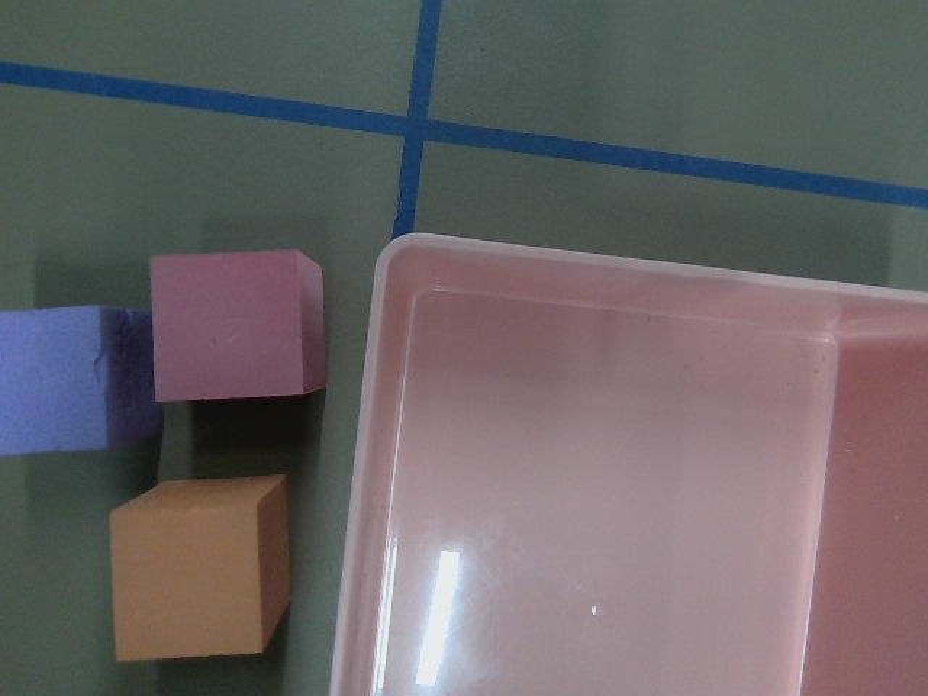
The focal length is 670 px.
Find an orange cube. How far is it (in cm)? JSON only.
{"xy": [197, 547], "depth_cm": 27.2}
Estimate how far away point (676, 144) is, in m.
0.348
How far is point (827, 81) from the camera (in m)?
0.353
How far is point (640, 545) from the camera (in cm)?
34.7
